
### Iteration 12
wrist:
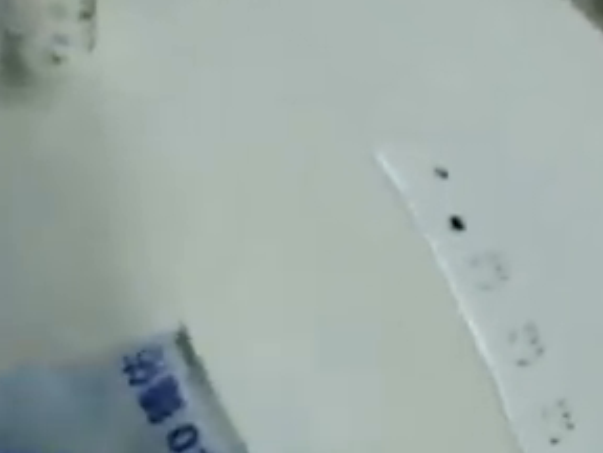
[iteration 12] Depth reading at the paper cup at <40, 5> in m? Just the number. 0.182
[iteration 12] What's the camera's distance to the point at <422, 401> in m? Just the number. 0.171

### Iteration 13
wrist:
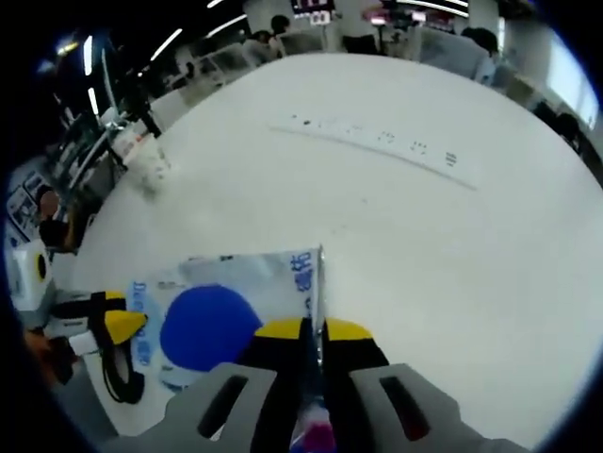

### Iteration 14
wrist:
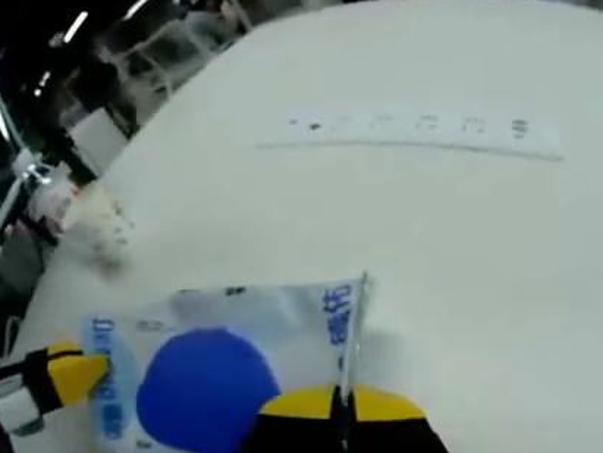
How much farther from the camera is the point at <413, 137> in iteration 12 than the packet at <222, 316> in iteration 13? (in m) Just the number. 0.132
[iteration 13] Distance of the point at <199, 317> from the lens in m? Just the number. 0.130
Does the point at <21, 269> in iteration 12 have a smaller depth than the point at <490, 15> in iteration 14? Yep.
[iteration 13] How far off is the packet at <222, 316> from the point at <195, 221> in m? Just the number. 0.123
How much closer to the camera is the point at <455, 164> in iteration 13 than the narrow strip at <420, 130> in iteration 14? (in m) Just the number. 0.073
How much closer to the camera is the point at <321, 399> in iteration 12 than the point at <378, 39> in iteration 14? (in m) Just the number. 0.261
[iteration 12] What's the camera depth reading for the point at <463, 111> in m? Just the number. 0.290
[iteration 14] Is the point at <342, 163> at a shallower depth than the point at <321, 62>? Yep.
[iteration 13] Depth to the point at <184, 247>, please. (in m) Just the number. 0.185
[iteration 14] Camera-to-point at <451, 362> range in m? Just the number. 0.136
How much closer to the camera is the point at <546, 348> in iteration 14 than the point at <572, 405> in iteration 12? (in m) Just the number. 0.070
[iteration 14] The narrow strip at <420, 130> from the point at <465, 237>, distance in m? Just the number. 0.120
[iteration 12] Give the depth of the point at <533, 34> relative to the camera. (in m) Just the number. 0.429
